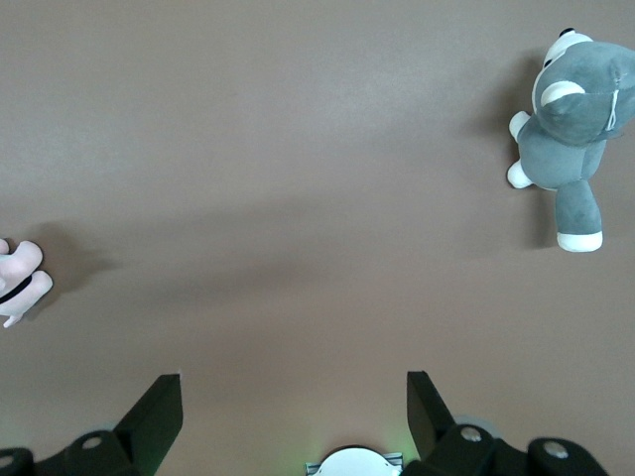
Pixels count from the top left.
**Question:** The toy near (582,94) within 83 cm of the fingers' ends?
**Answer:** yes

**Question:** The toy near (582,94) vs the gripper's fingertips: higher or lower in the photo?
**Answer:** higher

